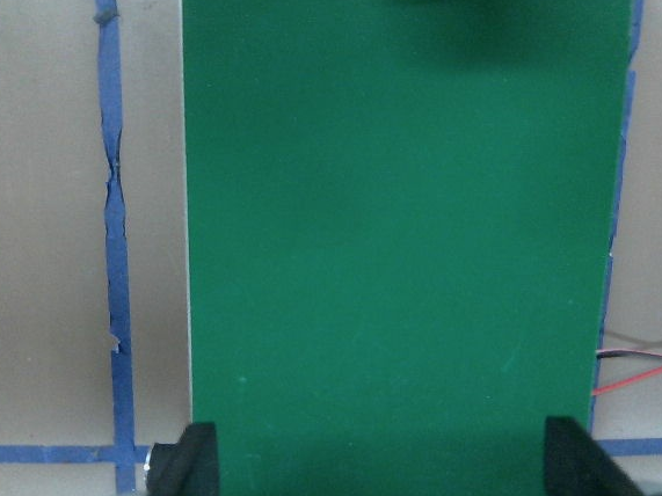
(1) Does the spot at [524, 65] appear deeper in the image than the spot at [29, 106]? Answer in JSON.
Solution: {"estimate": false}
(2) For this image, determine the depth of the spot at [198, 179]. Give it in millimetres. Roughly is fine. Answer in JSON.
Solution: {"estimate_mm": 180}
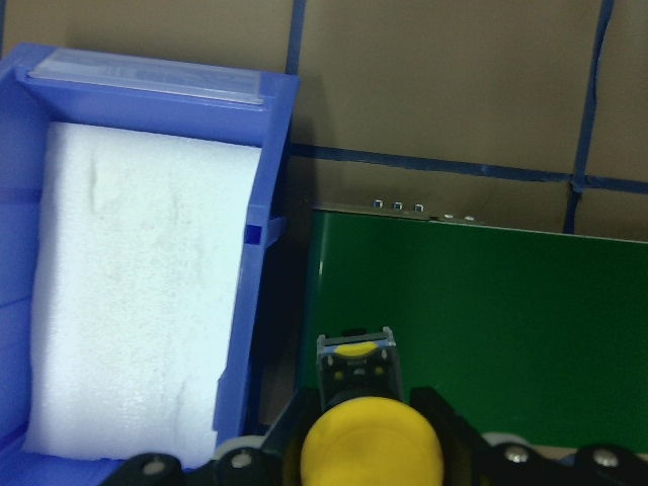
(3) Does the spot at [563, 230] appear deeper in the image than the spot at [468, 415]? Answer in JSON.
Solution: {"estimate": true}
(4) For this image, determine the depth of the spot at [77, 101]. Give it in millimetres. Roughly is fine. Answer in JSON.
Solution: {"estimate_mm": 326}
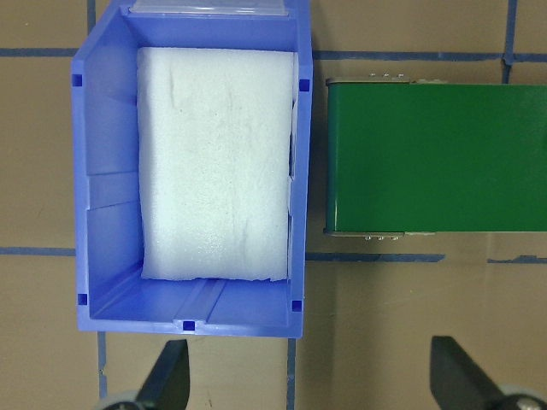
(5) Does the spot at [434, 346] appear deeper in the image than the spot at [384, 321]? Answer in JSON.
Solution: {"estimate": false}
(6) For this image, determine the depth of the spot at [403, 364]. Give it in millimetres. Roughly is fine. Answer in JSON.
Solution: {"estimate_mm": 493}
